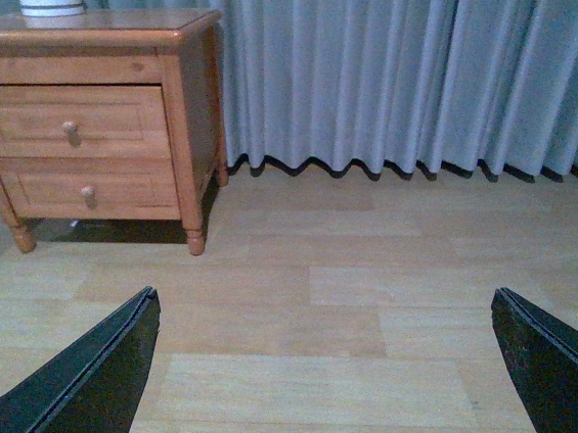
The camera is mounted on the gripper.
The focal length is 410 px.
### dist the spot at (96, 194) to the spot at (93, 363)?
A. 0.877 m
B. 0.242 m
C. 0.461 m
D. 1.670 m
A

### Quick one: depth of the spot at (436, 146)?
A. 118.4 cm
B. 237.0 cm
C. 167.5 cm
A

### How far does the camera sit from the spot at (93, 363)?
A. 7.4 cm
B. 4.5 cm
A

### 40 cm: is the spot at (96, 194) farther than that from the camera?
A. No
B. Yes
B

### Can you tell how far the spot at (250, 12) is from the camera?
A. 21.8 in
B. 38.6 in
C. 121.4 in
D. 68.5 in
B

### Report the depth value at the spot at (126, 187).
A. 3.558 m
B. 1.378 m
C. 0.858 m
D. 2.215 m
C

